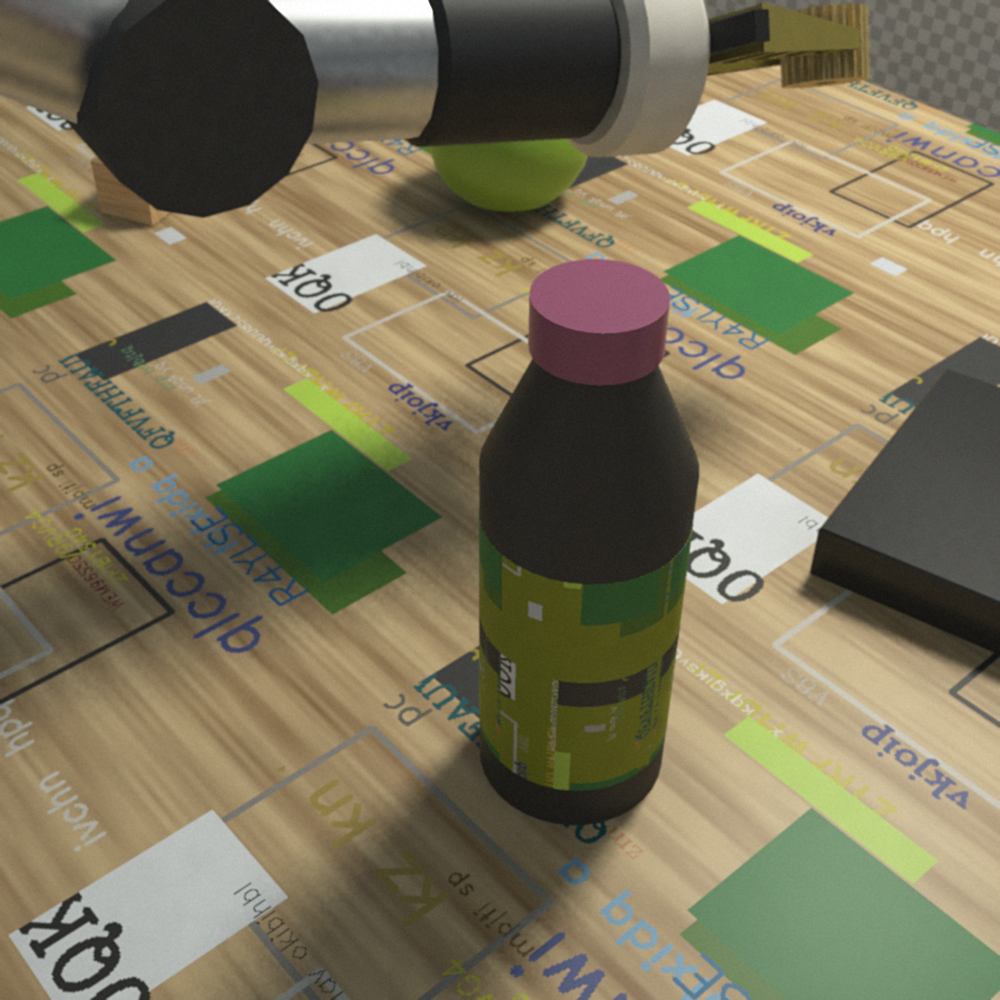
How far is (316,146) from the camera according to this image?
2.233 feet

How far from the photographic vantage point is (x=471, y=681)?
0.408m

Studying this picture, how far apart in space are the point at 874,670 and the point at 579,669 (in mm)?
126

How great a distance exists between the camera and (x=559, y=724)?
343mm

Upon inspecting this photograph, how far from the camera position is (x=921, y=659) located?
41.7 cm

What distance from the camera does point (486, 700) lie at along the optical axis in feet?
1.181

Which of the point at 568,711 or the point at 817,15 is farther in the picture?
the point at 817,15

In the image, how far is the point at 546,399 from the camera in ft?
0.976

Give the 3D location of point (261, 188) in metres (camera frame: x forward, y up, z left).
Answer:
(0.366, 0.083, 0.064)

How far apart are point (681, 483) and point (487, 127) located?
0.144m

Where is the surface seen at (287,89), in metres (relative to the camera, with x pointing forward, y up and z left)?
(0.354, 0.106, 0.055)

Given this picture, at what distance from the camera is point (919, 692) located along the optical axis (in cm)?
40.6

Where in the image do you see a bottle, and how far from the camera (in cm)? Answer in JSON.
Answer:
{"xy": [583, 550], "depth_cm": 30.5}

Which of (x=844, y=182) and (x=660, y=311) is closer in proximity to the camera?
(x=660, y=311)

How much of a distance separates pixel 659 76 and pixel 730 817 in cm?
21.3

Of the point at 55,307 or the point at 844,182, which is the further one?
the point at 844,182

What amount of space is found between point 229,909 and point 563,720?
9.8cm

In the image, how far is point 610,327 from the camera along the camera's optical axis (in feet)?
0.926
